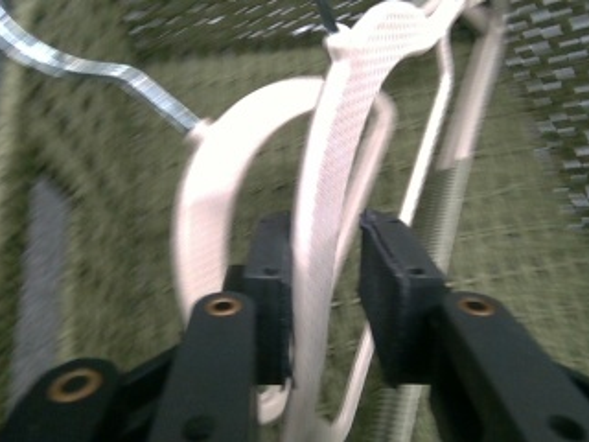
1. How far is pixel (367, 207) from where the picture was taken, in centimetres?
roughly 22.9cm
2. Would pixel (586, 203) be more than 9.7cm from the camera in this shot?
yes
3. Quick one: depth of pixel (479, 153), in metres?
roughly 0.243m
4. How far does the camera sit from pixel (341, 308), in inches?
roughly 8.1in
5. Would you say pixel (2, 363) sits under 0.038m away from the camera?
no
